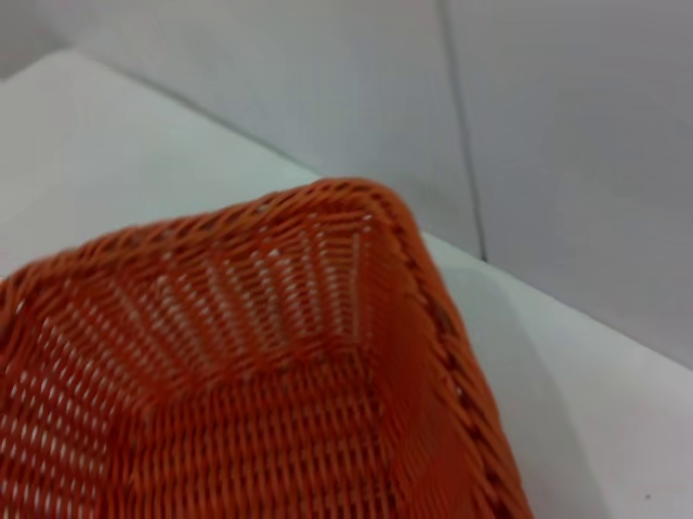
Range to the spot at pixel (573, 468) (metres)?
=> 0.303 metres
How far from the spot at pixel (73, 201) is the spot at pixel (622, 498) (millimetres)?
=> 428 millimetres
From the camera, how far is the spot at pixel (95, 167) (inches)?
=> 21.1 inches
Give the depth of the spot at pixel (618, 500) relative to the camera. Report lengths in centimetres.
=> 29.1 centimetres
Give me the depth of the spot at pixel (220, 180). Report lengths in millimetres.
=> 496 millimetres
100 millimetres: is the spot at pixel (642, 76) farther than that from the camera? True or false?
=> true
